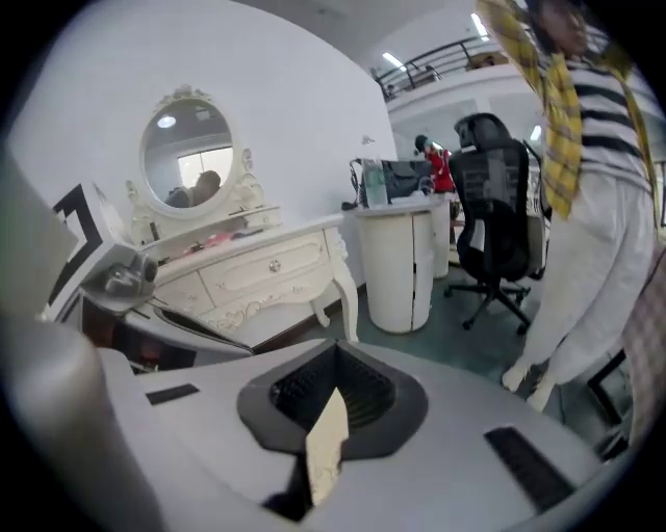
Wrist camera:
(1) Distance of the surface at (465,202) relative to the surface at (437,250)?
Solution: 64.0 cm.
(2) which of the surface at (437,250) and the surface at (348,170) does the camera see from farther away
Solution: The surface at (437,250).
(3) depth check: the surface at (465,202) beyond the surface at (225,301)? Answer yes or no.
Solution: Yes.
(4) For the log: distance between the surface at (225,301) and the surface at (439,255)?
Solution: 156.3 cm.
